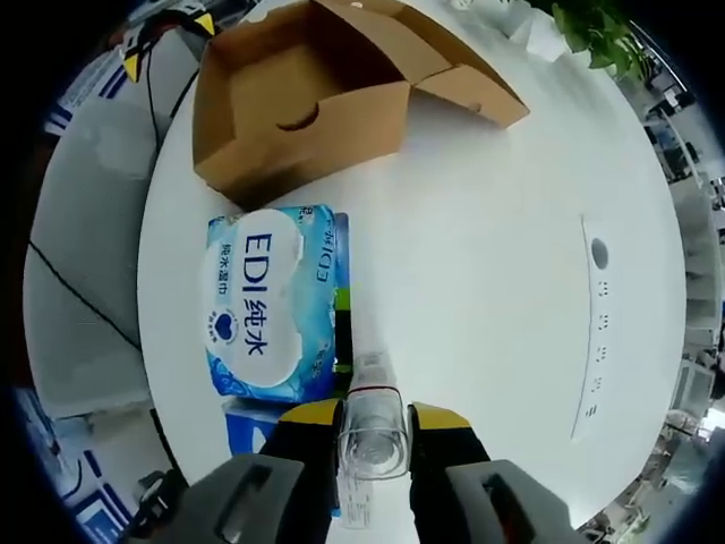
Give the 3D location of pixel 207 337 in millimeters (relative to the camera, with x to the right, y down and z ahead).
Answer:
(-108, 29, 126)

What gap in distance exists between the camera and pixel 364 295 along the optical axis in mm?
195

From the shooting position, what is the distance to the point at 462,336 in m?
0.20

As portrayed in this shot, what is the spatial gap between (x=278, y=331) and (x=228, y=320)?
0.04m

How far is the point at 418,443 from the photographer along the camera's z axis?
0.07 metres

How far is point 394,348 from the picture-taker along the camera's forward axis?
195 mm

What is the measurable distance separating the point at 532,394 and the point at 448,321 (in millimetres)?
134

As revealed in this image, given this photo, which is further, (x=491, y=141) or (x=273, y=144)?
(x=491, y=141)

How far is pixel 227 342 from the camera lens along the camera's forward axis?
0.13 metres

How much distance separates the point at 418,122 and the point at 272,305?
221mm

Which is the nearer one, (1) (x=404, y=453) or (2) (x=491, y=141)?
(1) (x=404, y=453)

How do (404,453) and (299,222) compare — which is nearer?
(404,453)

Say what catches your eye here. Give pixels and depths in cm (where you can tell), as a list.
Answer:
- wipes pack (272, 300): 13.0 cm
- clear bottle (372, 422)
- box (300, 96)

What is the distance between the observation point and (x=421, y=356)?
19.5 cm

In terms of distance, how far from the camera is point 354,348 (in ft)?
0.64

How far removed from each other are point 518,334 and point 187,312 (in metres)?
0.33

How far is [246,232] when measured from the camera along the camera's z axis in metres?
0.13

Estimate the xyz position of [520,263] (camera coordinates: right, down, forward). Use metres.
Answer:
(0.139, -0.028, 0.197)
